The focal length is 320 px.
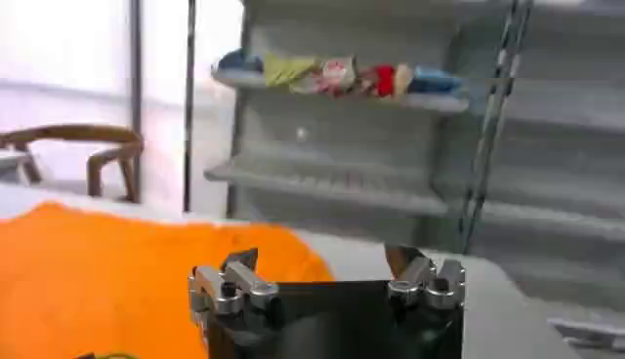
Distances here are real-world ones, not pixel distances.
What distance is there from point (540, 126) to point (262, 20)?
121.1cm

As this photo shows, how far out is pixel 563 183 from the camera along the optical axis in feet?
3.972

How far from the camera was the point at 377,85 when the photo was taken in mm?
1052

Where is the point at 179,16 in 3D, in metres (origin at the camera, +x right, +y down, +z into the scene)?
(-0.718, -0.888, 1.678)

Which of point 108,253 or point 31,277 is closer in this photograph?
point 31,277

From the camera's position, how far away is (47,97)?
1936 mm

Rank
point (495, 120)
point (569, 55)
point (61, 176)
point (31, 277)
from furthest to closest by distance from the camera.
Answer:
point (61, 176)
point (569, 55)
point (495, 120)
point (31, 277)

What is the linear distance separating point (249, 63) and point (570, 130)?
118.4cm

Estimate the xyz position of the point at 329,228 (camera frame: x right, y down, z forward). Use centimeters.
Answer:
(6.4, 21.0, 158.6)

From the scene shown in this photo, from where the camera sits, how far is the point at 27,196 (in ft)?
1.813

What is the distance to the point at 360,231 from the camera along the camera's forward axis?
5.145 feet

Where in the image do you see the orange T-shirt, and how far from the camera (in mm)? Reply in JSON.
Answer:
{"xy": [107, 263], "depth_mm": 393}

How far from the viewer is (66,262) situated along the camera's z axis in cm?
38.5

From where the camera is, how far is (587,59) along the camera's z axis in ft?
4.181

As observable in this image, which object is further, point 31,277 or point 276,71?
point 276,71

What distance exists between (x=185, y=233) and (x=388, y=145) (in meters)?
1.155

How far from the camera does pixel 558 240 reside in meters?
1.267

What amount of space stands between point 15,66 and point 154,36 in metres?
0.943
